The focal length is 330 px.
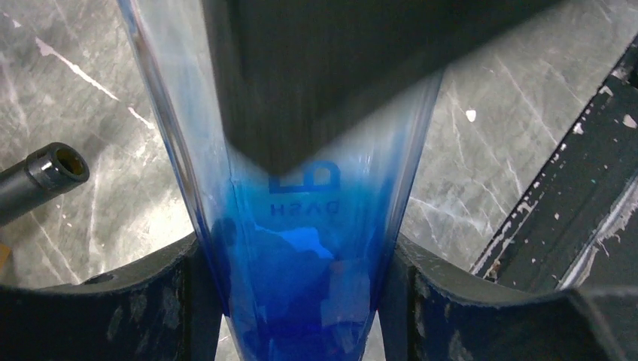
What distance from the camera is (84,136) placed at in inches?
11.26

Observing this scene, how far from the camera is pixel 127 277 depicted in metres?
0.08

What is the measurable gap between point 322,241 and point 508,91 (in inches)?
10.39

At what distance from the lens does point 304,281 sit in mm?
95

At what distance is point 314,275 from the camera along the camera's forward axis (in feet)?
0.31

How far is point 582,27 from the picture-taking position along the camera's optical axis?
278 mm

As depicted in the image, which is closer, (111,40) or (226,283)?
(226,283)

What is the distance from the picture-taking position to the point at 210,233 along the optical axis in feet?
0.30

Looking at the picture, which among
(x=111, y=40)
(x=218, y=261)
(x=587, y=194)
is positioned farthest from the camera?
(x=111, y=40)

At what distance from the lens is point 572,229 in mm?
261

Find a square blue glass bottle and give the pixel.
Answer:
[301, 249]

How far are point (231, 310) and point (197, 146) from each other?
2.38 inches

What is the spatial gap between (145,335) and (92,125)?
286 mm

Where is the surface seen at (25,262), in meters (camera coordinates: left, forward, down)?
(0.253, 0.278, 0.069)

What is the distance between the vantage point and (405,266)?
98 mm

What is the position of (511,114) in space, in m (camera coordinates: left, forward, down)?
(-0.164, 0.273, -0.058)

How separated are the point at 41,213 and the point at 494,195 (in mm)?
389

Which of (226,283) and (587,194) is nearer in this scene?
(226,283)
